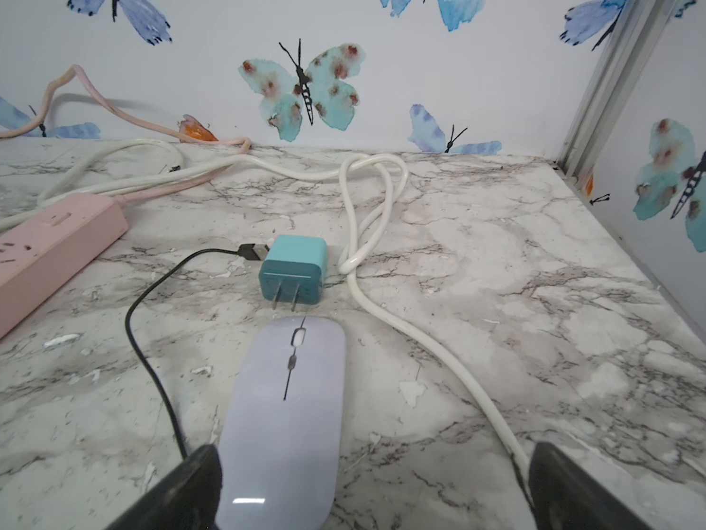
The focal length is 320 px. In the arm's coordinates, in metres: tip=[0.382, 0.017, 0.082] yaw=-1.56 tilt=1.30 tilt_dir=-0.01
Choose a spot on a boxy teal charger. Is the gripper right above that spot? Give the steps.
Boxy teal charger: at (292, 270)
Going straight down, the gripper lands at: (358, 529)
Gap right in the image ~ -0.050 m
Gap up in the image ~ 0.130 m
Image right, in the arm's axes = (cos(yaw), sin(yaw)) = (cos(-1.56), sin(-1.56)) = (0.011, -1.000)
Image up, in the arm's axes = (-sin(yaw), cos(yaw)) = (1.000, 0.011)
Move = gap right * image right + gap up * image up = -0.050 * (0.011, -1.000) + 0.130 * (1.000, 0.011) = (0.129, 0.051) m
Target = tip + move = (0.382, 0.017) + (0.129, 0.051) = (0.511, 0.068) m
Distance to move = sqrt(0.129**2 + 0.051**2) = 0.139 m
Lined up (within 0.02 m)? 0.139 >= 0.02, so no
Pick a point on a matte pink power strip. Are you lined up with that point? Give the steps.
Matte pink power strip: at (8, 276)
Going straight down, the gripper lands at: (358, 529)
Gap right in the image ~ -0.223 m
Gap up in the image ~ 0.110 m
Image right, in the arm's axes = (cos(yaw), sin(yaw)) = (cos(-1.56), sin(-1.56)) = (0.011, -1.000)
Image up, in the arm's axes = (-sin(yaw), cos(yaw)) = (1.000, 0.011)
Move = gap right * image right + gap up * image up = -0.223 * (0.011, -1.000) + 0.110 * (1.000, 0.011) = (0.108, 0.224) m
Target = tip + move = (0.382, 0.017) + (0.108, 0.224) = (0.490, 0.241) m
Distance to move = sqrt(0.108**2 + 0.224**2) = 0.249 m
Lined up (within 0.02 m)? 0.249 >= 0.02, so no
